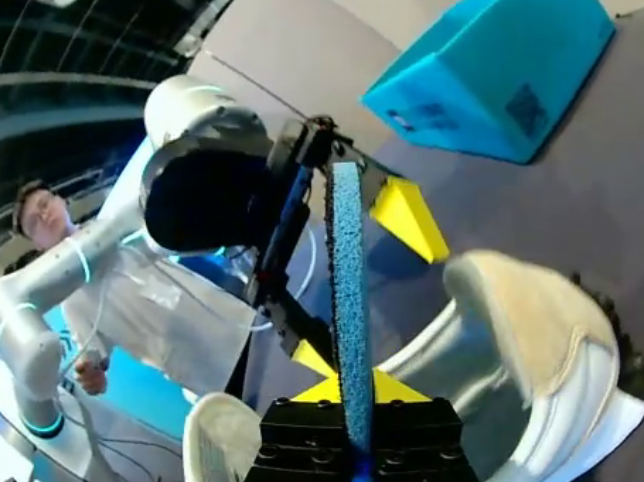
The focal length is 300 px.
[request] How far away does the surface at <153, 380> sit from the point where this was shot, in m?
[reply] The distance from the camera to the surface at <153, 380> is 2.069 m.
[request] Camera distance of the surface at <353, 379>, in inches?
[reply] Measured from the camera, the surface at <353, 379> is 2.5 in away.
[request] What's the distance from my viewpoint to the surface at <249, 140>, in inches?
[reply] Looking through the camera, the surface at <249, 140> is about 7.7 in away.
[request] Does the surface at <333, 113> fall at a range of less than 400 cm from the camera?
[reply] yep
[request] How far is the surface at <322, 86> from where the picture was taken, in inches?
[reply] The range from the camera to the surface at <322, 86> is 62.2 in.
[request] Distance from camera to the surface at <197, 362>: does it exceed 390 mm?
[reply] yep
